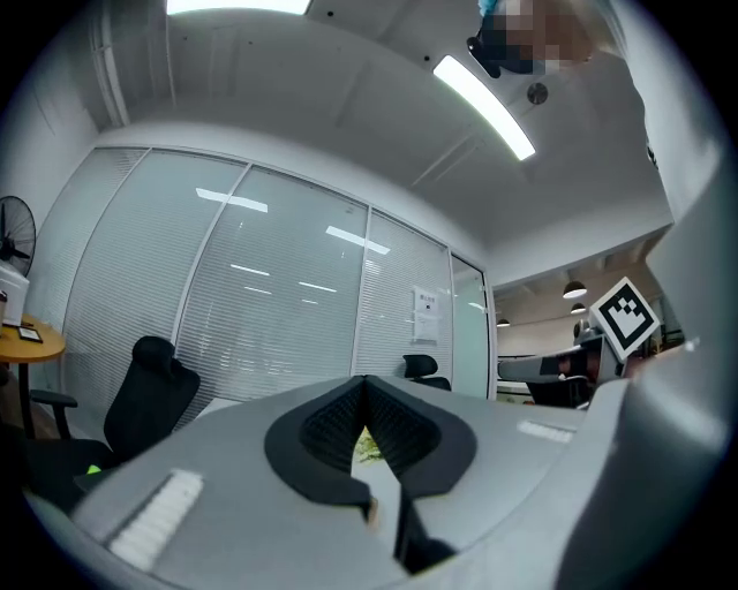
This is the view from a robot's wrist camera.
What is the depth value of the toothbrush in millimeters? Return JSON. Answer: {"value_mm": null}
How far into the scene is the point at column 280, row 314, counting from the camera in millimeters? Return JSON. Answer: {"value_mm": 981}
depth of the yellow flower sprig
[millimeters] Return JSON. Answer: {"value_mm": 505}
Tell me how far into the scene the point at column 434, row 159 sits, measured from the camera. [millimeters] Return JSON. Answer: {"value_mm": 2029}
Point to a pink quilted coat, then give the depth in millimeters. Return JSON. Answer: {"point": null, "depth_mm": null}
